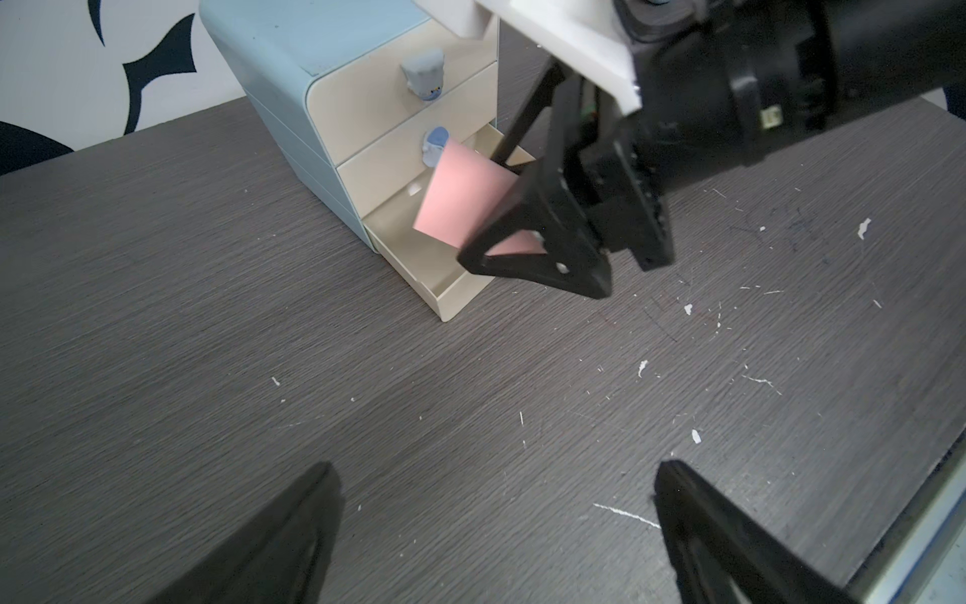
What's the left/right, up/down, in/out move that gets the jaws onto the drawer at pixel (x=360, y=101)?

Left by 8.4 centimeters, up by 9.1 centimeters, forward by 18.3 centimeters.

